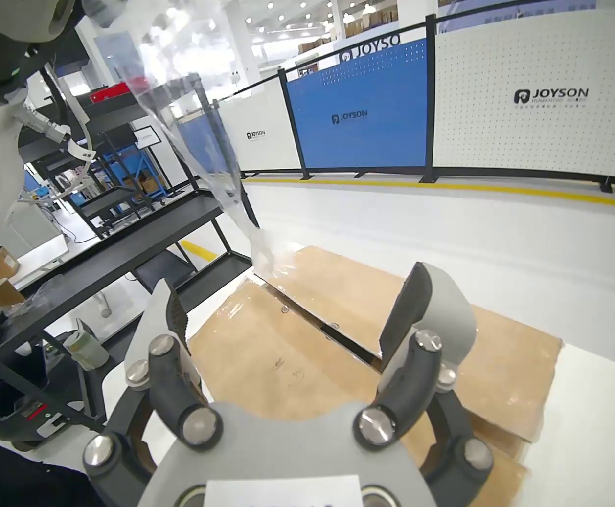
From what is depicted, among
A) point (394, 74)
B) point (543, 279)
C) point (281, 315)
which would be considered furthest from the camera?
point (394, 74)

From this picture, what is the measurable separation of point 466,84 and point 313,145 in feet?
5.25

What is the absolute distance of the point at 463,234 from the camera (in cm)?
148.9

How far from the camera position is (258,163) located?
3.50 metres

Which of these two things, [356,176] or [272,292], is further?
[356,176]

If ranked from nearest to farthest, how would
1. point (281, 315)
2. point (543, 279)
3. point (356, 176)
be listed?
point (281, 315)
point (543, 279)
point (356, 176)

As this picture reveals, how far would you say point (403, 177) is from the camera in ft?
7.91

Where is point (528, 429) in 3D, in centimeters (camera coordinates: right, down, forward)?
(14.0, 11.0, 14.1)

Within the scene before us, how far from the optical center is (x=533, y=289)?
1.07 meters

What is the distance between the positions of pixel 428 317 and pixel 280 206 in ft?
8.43

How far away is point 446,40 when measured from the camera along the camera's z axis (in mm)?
1565

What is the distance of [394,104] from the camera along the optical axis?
2040mm

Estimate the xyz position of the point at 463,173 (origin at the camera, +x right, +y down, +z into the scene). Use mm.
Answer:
(1312, -660, 2018)

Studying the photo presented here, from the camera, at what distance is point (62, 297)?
51.6cm

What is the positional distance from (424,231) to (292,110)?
2.09 metres

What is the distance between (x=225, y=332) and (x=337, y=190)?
7.907 feet

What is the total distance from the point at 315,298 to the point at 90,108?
2.114 feet

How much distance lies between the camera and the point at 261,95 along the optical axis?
281.2 centimetres

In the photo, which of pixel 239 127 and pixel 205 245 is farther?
pixel 239 127

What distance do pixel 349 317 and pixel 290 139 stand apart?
307.4cm

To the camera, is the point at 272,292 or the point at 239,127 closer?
the point at 272,292

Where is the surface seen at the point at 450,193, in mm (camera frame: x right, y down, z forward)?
(1152, -469, 1936)

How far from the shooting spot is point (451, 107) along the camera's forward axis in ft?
5.88
